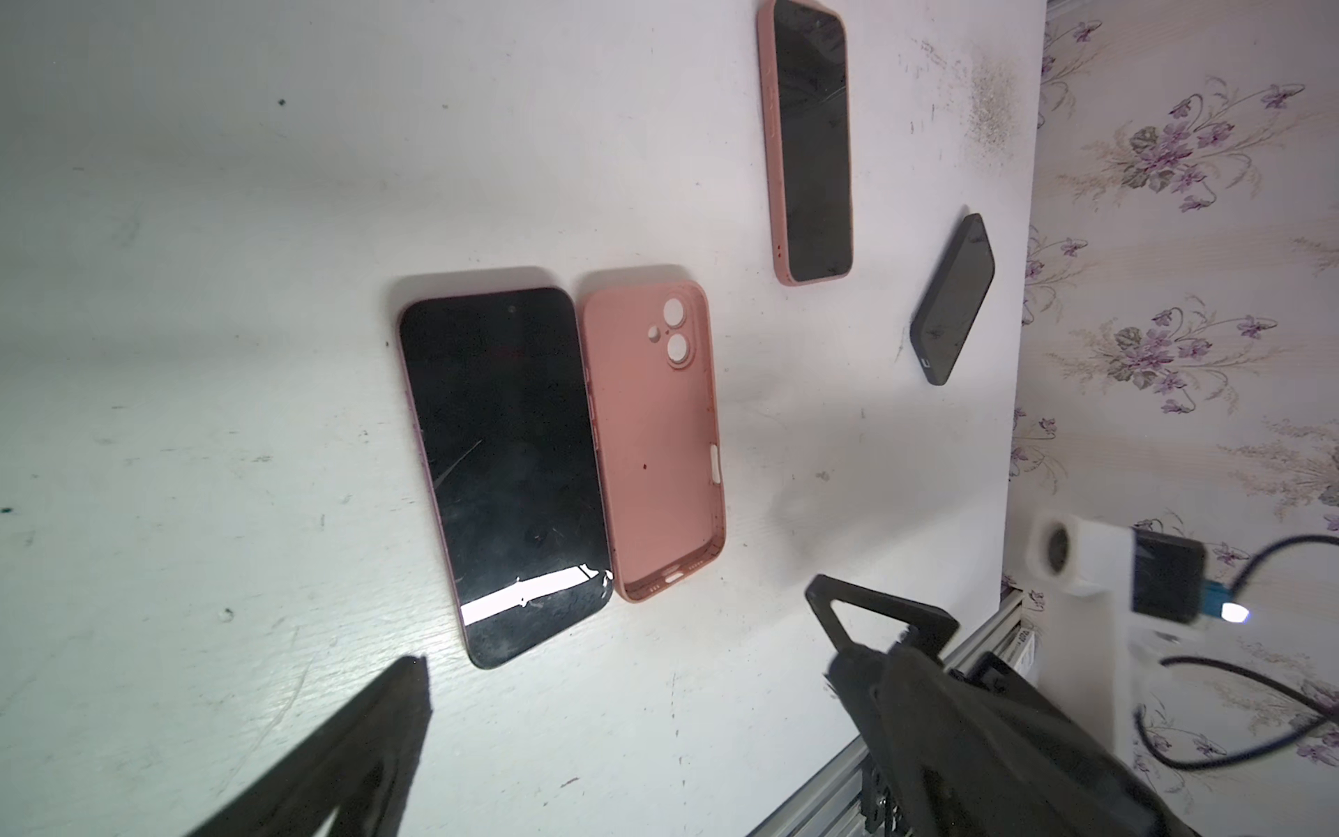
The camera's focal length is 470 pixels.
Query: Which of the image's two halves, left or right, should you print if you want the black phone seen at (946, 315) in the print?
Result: Right.
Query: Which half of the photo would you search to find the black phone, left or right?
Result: Right.
